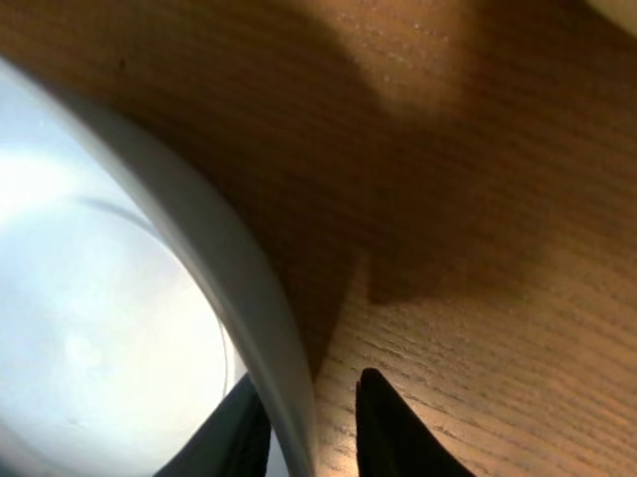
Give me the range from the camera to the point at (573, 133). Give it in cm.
Roughly 10.1 cm.
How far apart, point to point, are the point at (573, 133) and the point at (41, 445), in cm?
Roughly 18.1 cm.
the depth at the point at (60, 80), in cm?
Roughly 11.8 cm.
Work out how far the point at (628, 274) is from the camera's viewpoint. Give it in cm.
Roughly 10.5 cm.
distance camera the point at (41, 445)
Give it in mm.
Roughly 138 mm.
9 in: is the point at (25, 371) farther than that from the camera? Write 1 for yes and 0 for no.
0
